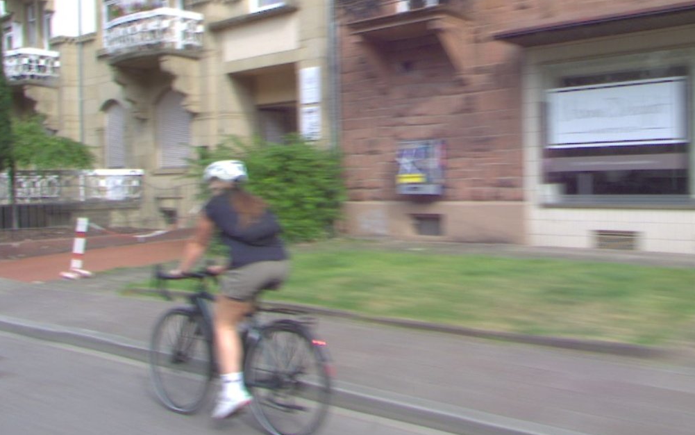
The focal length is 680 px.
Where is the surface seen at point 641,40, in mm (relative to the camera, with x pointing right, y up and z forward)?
(4680, 2711, 10181)

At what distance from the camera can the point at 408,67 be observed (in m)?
13.8

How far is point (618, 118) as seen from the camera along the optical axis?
415 inches

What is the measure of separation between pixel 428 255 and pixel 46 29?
1912cm

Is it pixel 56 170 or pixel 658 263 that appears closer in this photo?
pixel 658 263

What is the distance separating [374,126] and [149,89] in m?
8.27

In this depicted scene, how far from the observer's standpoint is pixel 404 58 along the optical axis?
13.8 metres

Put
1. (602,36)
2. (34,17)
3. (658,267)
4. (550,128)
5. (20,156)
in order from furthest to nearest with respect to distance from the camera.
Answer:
1. (34,17)
2. (20,156)
3. (550,128)
4. (602,36)
5. (658,267)

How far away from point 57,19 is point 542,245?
18.8 meters

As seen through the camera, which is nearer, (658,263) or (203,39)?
(658,263)

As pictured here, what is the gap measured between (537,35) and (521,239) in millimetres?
3506

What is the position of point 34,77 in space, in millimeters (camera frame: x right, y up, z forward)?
(-10548, 4689, 25685)

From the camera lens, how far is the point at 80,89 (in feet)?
77.5

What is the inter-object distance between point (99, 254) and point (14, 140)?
202 inches

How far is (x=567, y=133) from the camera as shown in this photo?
36.8ft

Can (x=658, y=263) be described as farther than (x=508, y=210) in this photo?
No

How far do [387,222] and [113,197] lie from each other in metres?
11.9

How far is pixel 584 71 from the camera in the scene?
38.3ft

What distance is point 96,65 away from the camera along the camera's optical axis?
75.5 feet

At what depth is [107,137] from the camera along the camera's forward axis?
907 inches

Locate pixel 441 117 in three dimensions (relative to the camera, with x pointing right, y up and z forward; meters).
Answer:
(1.86, 1.88, 13.21)

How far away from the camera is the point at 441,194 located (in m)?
13.2

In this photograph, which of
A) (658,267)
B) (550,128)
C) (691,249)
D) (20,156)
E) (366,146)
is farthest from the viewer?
(20,156)
